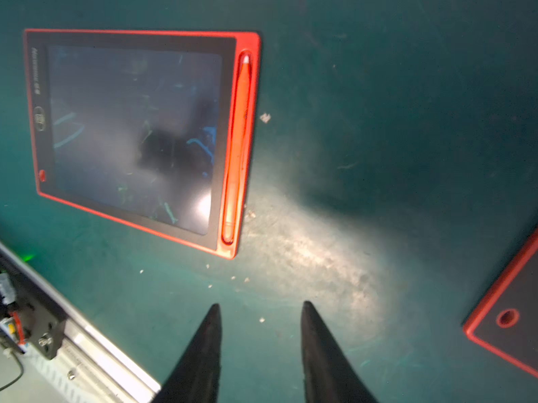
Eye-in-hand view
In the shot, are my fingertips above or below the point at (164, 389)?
above
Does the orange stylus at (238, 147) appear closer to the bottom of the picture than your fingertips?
no
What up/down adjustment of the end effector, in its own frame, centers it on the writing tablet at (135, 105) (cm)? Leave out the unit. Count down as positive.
-6.4
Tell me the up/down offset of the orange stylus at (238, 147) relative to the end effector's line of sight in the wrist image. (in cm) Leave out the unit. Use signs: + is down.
-4.3
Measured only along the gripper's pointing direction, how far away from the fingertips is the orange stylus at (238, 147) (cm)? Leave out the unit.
9.0
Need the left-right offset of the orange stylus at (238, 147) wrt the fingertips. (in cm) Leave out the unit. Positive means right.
-1.8
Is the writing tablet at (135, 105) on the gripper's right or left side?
left
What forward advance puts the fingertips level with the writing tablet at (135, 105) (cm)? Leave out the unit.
12.7
